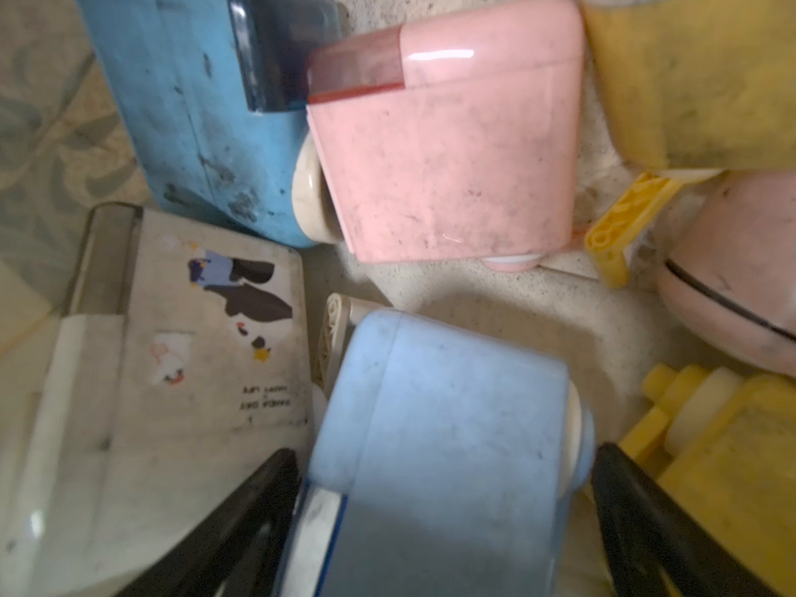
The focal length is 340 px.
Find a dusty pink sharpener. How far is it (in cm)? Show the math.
Position in the image: (444, 102)
Edge pixels: (312, 130), (577, 133)
Apparent size = √((577 - 312)² + (133 - 130)²) = 265 px
Actual size ≈ 7.5 cm
Distance = focal length × actual size / apparent size = 340 × 7.5 / 265 = 9.6 cm
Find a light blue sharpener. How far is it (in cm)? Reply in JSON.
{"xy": [450, 463], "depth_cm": 8.5}
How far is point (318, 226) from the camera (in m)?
0.122
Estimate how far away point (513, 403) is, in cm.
8.9
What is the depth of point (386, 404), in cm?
9.0
